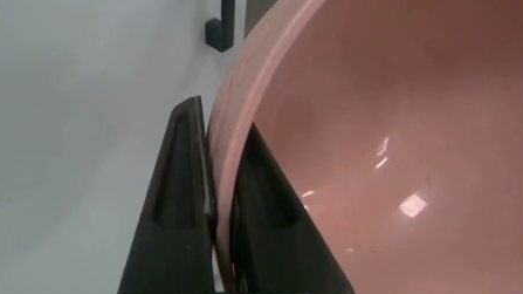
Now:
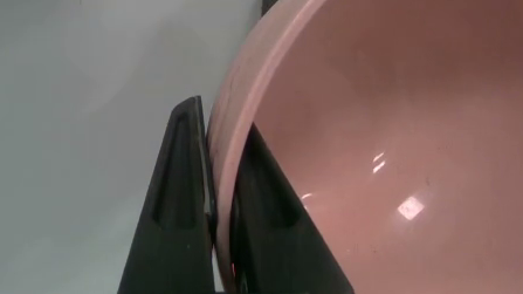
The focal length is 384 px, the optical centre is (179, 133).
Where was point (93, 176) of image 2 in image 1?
[64, 76]
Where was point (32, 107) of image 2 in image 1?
[6, 1]
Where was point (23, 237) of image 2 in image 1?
[7, 126]
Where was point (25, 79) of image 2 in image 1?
out of view
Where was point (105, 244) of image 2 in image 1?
[81, 148]
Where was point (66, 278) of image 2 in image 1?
[47, 176]
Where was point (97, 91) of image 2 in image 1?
out of view
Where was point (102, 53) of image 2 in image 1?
out of view
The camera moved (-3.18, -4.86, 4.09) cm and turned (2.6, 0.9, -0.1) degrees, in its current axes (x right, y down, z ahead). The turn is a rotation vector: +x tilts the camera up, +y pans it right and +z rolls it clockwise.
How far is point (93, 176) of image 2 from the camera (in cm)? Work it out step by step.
Same point in image 1: (64, 76)
Lens distortion: small
Without the rotation = (64, 76) rotated by (-2.6, -0.9, 0.1) degrees = (58, 93)
Disparity in y = 93 - 176 = -83 px
Pixels from centre = 93 - 133 = -40 px
Depth = (focal length * move down - pixels from centre * move ahead) / disparity = (384 * (-4.86) - (-40) * 4.09) / (-83) = (-1866.24 - (-163.6)) / (-83) = -1702.64 / (-83) = 20.5 cm
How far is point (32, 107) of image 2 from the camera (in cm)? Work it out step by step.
Same point in image 1: (6, 1)
Lens distortion: small
Without the rotation = (6, 1) rotated by (-2.6, -0.9, 0.1) degrees = (1, 19)
Disparity in y = 19 - 107 = -88 px
Pixels from centre = 19 - 133 = -114 px
Depth = (focal length * move down - pixels from centre * move ahead) / disparity = (384 * (-4.86) - (-114) * 4.09) / (-88) = (-1866.24 - (-466.26)) / (-88) = -1399.98 / (-88) = 15.9 cm
